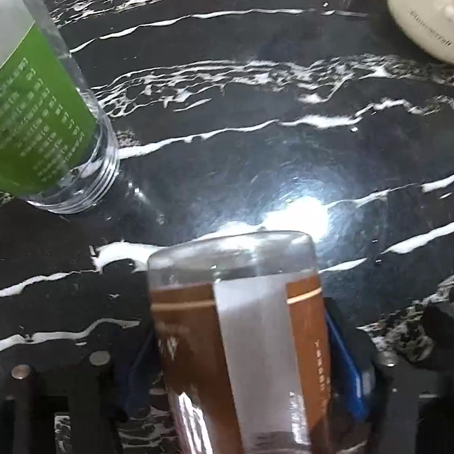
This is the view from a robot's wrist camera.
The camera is 138 mm above the table.
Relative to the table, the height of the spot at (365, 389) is 65 mm.
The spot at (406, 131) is 0 mm above the table.
